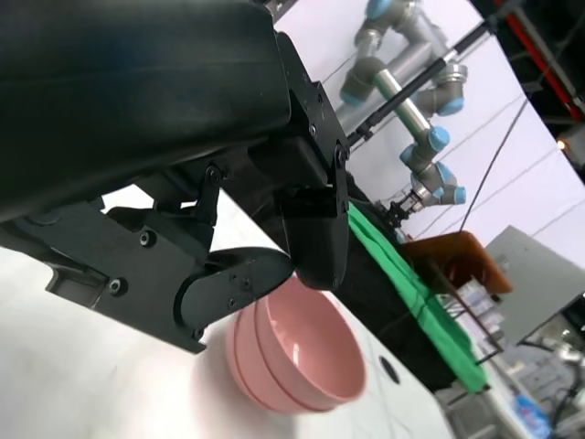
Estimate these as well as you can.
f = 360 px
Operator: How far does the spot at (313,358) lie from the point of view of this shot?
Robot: 36.0 centimetres
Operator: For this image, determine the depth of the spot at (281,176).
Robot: 13.4 centimetres
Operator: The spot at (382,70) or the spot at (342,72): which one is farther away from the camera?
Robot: The spot at (342,72)
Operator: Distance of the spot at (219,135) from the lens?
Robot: 7.7 centimetres
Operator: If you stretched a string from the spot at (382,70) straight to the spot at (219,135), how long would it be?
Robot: 140.7 centimetres
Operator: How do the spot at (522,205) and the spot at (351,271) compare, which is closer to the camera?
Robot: The spot at (351,271)
